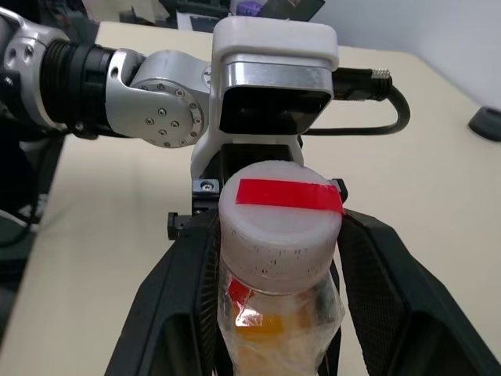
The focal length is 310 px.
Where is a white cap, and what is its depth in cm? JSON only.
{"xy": [277, 248], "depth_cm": 8.3}
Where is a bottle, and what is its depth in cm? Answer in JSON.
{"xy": [280, 311], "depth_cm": 9.6}
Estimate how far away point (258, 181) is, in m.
0.099
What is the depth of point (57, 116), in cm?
21.5
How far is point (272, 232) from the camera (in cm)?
8.5
